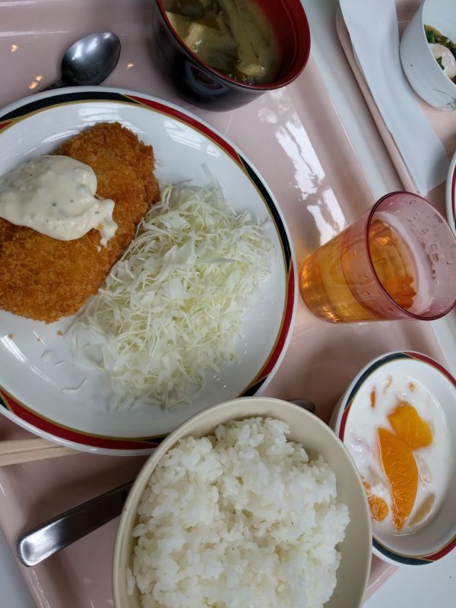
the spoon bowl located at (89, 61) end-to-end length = 6 cm.
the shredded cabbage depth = 42 cm.
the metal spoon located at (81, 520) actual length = 18 cm.
